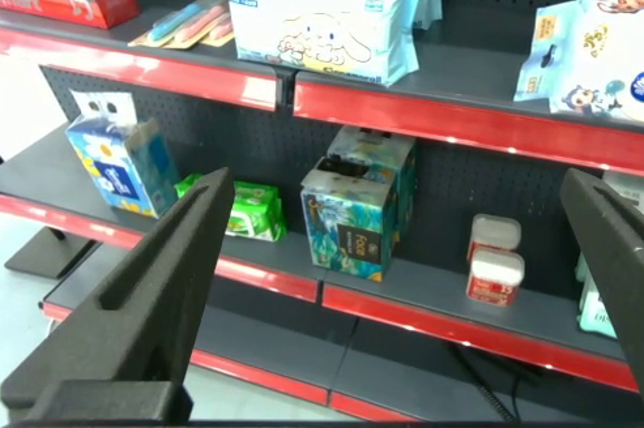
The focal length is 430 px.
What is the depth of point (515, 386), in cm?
97.7
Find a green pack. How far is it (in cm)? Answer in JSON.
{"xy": [256, 219], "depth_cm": 76.5}
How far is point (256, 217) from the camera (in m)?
0.760
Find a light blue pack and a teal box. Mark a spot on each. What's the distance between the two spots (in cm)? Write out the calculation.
Light blue pack: pixel (323, 15), depth ≈ 44.4 cm
Teal box: pixel (346, 200), depth ≈ 64.3 cm
Gap in the image plane ≈ 19.3 cm
Depth gap = 64.3 − 44.4 = 19.9 cm
Straight-line distance = √(gap in the image plane² + depth gap²) = √(19.3² + 19.9²) = 27.7 cm
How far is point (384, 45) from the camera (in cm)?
44.7
